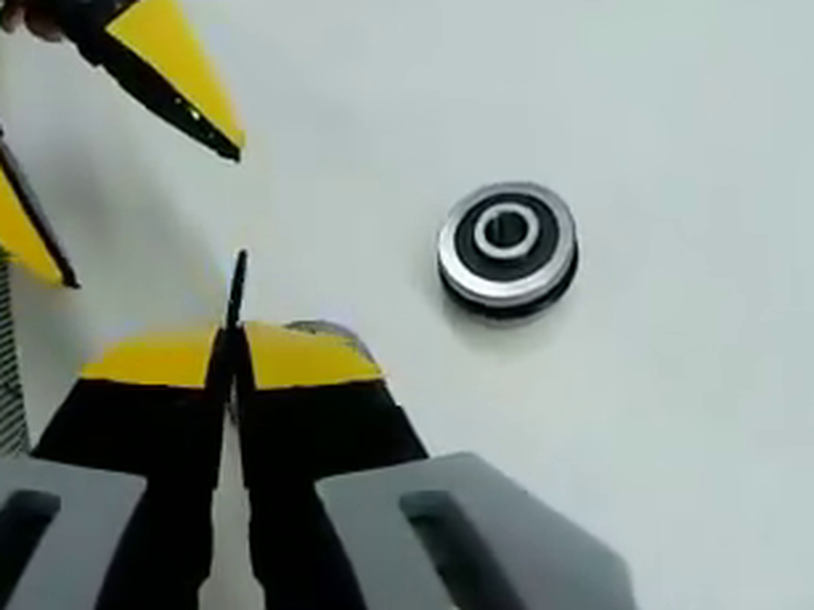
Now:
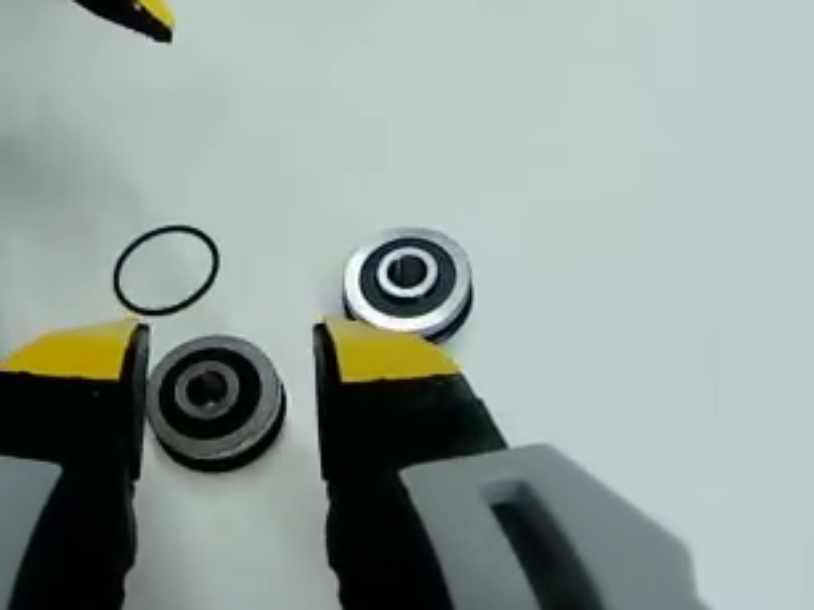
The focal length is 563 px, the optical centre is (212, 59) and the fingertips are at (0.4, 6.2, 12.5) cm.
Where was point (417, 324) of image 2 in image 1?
[518, 289]
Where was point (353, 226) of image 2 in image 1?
[438, 193]
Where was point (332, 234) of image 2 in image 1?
[420, 202]
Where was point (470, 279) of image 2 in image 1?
[574, 233]
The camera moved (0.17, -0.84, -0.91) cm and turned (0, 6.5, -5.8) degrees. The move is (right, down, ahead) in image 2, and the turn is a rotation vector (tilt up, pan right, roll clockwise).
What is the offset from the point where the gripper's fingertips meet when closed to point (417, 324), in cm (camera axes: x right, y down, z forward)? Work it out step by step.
Same point in image 1: (518, 289)
Lens distortion: too large to triangulate
Estimated depth ≈ 14.8 cm
Right of the camera ≈ 6.2 cm
Down from the camera ≈ 8.0 cm
Offset = (right, down, depth) − fingertips = (6.2, 8.0, 14.8) − (0.4, 6.2, 12.5) = (5.8, 1.8, 2.3) cm
If I closed now, would that point be between the fingertips? no
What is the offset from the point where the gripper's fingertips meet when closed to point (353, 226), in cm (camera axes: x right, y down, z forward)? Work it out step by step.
Same point in image 1: (438, 193)
Lens distortion: too large to triangulate
Estimated depth ≈ 20.8 cm
Right of the camera ≈ 5.5 cm
Down from the camera ≈ 6.5 cm
Offset = (right, down, depth) − fingertips = (5.5, 6.5, 20.8) − (0.4, 6.2, 12.5) = (5.1, 0.3, 8.3) cm
If I closed now, would that point be between the fingertips? no
